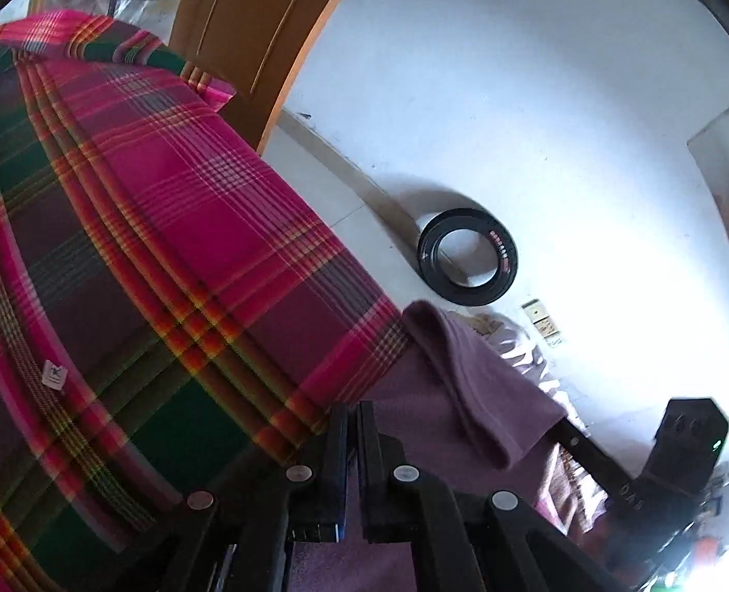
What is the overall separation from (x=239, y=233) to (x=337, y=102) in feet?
4.08

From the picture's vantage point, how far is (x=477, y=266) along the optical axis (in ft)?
4.04

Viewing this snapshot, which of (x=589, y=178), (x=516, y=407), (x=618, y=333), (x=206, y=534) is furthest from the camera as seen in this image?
(x=618, y=333)

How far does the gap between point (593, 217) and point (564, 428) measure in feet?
3.50

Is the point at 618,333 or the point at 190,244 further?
the point at 618,333

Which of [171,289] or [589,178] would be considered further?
[589,178]

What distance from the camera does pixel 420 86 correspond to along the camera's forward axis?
0.94 m

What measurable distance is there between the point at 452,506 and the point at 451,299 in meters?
1.23

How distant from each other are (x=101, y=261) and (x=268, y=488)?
4.75 inches

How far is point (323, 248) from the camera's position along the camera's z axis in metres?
0.17

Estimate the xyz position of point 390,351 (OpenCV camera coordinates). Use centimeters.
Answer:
(1.4, 2.9, 16.3)

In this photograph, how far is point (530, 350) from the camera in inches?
23.13

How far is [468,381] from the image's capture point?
15.6cm

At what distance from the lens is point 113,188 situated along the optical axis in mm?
121

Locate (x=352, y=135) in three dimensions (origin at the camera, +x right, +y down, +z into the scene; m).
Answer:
(-0.045, -0.667, 1.195)

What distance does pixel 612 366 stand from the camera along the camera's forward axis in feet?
3.68

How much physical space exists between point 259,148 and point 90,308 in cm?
117.4

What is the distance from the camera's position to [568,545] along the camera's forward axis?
43 mm

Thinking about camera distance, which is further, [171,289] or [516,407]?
[516,407]

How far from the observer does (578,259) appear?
101.2 cm

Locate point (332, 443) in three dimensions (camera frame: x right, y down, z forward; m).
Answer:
(-0.009, 0.044, 0.087)

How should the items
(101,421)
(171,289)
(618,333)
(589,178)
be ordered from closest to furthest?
(101,421) → (171,289) → (589,178) → (618,333)

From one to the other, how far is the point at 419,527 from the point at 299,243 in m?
0.14
